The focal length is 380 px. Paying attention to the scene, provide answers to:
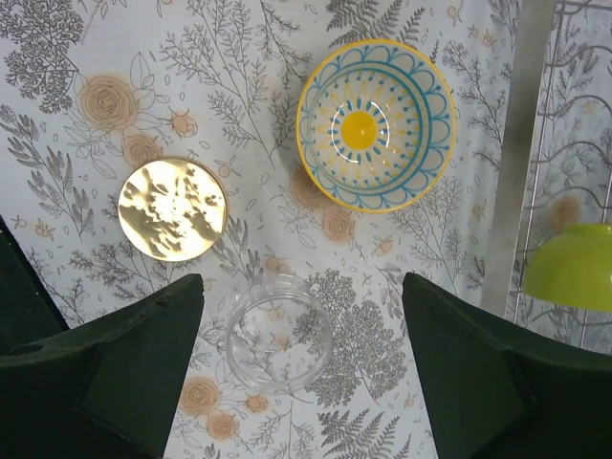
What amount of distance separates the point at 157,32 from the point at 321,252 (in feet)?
0.712

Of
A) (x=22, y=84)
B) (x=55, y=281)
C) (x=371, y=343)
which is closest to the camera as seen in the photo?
(x=22, y=84)

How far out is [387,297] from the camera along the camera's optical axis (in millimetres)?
361

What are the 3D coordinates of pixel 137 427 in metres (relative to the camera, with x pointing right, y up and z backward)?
(-0.042, -0.049, -0.093)

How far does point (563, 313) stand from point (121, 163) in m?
0.465

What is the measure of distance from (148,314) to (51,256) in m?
0.251

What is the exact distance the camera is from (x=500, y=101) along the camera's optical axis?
0.343 metres

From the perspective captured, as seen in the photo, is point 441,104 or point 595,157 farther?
point 595,157

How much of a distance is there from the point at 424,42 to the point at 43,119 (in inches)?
12.10

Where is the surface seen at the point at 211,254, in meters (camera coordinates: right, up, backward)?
(-0.080, -0.018, -0.319)

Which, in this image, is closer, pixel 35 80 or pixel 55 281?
pixel 35 80

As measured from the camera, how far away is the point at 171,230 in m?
0.297

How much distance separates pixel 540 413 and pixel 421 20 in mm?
331

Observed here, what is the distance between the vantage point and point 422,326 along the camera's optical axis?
0.126m

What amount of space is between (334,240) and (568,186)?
24.9 centimetres

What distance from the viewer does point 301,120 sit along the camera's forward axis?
26.0 cm

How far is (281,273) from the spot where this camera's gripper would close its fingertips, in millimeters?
188

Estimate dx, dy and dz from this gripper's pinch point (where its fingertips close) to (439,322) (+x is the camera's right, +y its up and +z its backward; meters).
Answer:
(0.041, -0.007, 0.038)

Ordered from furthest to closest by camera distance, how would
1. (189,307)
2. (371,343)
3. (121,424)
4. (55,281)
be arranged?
(371,343)
(55,281)
(189,307)
(121,424)

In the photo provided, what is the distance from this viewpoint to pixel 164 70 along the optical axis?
0.928 feet

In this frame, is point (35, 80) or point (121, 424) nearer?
point (121, 424)

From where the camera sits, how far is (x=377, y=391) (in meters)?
0.381

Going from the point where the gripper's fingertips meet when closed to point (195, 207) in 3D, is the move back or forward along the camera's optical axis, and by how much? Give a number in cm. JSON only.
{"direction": "forward", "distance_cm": 14.8}

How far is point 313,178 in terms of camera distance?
0.266 m

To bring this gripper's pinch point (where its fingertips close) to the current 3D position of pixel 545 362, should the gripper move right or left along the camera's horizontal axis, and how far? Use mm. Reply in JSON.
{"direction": "right", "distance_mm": 42}

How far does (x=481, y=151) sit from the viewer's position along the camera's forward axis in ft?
1.146

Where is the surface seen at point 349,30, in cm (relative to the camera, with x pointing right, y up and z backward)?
(3.5, 16.6, -30.4)
